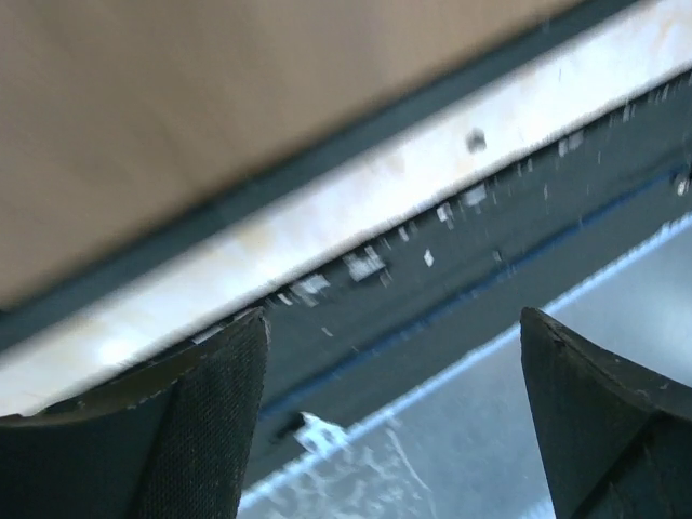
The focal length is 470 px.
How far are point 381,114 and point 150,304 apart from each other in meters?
0.120

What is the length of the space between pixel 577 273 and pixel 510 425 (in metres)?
0.156

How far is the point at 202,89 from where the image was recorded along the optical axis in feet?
0.514

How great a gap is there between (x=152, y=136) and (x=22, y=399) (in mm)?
120

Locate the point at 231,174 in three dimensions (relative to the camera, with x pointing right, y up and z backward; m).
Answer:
(-0.041, 0.031, -0.177)

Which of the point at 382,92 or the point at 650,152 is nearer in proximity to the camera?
the point at 382,92

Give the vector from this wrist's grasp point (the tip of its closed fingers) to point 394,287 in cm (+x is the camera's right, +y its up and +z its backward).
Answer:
(0.9, 0.5, -9.5)

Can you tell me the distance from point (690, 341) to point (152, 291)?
533 millimetres

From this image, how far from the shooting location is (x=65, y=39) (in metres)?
0.136

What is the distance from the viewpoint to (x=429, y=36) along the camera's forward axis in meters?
0.176

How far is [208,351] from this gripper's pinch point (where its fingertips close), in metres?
0.062

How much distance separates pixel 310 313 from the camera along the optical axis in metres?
0.231

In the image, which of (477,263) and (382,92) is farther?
(477,263)

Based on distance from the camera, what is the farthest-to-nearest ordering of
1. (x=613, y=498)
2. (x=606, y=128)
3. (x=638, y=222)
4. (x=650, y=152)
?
(x=638, y=222) → (x=650, y=152) → (x=606, y=128) → (x=613, y=498)

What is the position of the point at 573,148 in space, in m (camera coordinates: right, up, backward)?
(0.124, 0.061, -0.243)

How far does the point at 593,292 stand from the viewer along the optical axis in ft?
1.067

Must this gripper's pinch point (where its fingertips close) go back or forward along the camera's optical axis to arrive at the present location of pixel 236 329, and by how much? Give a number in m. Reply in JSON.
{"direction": "back", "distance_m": 0.023}

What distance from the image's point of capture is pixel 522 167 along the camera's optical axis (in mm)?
237

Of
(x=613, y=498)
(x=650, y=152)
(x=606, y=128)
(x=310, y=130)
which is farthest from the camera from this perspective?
(x=650, y=152)

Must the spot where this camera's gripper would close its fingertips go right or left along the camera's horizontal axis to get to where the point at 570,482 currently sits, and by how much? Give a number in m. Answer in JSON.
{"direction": "right", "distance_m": 0.035}

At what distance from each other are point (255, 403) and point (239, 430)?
1.5cm

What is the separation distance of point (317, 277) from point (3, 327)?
117 millimetres

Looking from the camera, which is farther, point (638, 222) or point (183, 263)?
point (638, 222)

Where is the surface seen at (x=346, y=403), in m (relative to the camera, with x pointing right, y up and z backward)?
(0.001, -0.084, -0.274)

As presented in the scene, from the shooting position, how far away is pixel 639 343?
1.354 feet

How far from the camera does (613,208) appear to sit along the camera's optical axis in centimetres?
28.1

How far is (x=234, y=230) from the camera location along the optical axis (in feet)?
0.631
